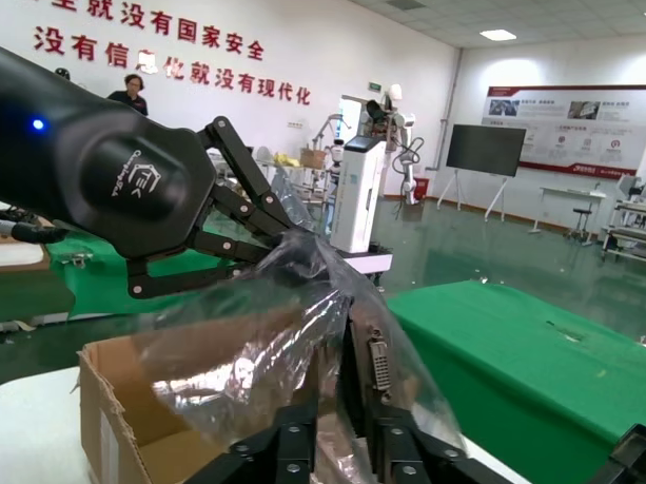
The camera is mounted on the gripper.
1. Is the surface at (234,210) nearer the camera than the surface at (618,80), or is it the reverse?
The surface at (234,210)
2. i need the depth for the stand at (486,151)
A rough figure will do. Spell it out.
Six hundred eighty-six centimetres
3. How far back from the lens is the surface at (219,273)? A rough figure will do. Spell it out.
Twenty-three centimetres
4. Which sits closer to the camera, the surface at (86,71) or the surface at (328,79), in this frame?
The surface at (86,71)
